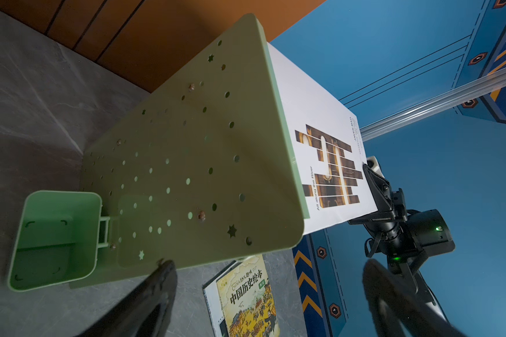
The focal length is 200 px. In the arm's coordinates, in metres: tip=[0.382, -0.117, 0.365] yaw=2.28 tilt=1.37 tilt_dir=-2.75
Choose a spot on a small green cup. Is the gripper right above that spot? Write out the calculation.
Small green cup: pixel (56, 238)
Going straight down, the gripper lands at: (30, 314)
Error right in the picture ≈ -0.024 m (measured parallel to the ground, though from here the point appears right of the landing spot)
Error up in the picture ≈ 0.075 m
Picture right, in the arm's axes = (cos(yaw), sin(yaw)) = (cos(2.28), sin(2.28)) = (-0.651, 0.759)
Picture up, in the arm's axes = (-sin(yaw), cos(yaw)) = (-0.759, -0.651)
Move = error right × picture right + error up × picture up = -0.024 × (-0.651, 0.759) + 0.075 × (-0.759, -0.651) = (-0.041, -0.067) m
Goal = tip + move = (0.382, -0.117) + (-0.041, -0.067) = (0.341, -0.184) m
Distance to move = √((-0.041)² + (-0.067)²) = 0.079 m
Lined up (within 0.02 m)? 0.079 ≥ 0.02, so no
